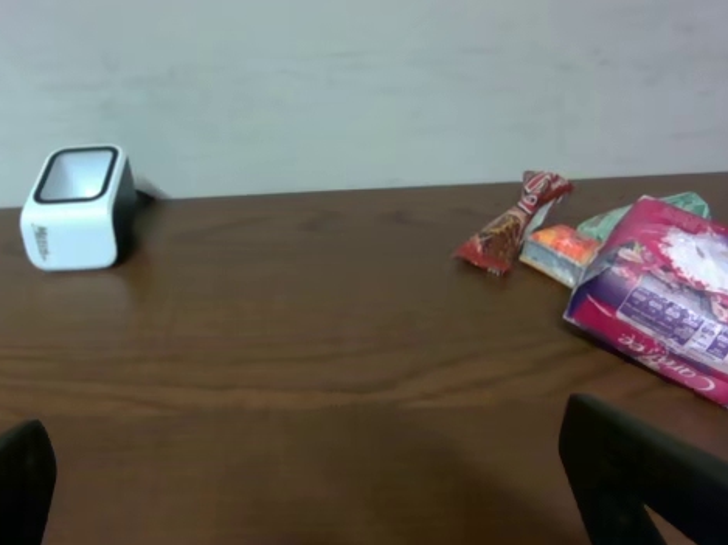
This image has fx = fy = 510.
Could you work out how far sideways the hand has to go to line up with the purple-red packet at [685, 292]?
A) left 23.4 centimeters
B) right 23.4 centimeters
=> B)
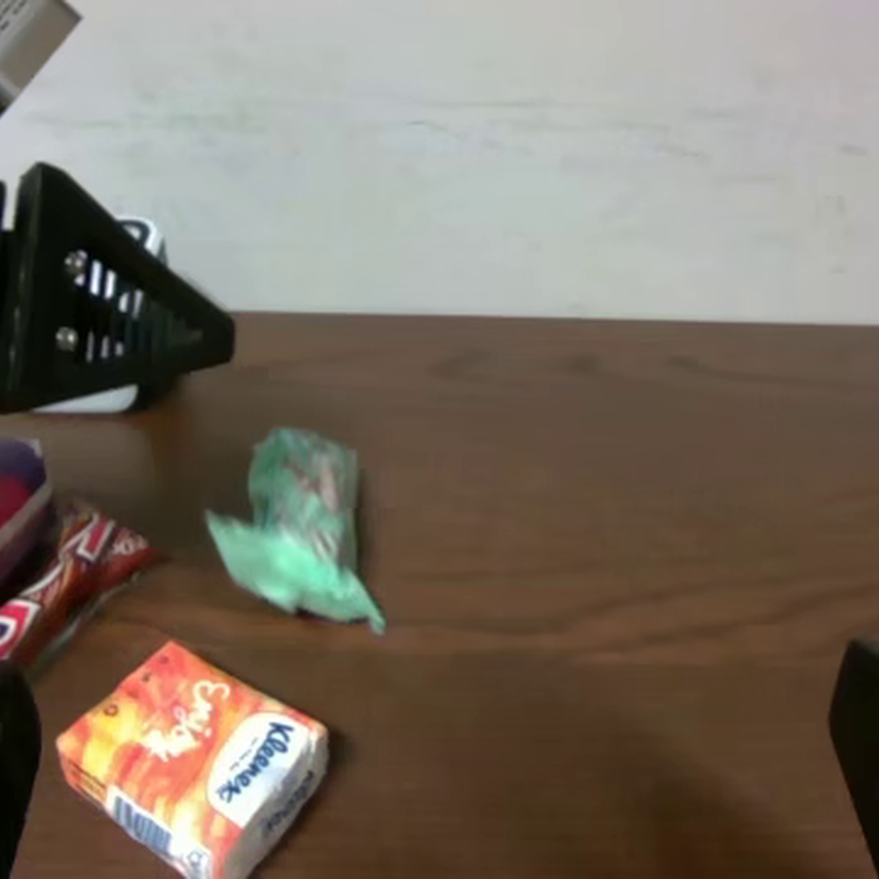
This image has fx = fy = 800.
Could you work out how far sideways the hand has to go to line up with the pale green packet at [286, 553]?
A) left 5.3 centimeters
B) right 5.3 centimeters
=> A)
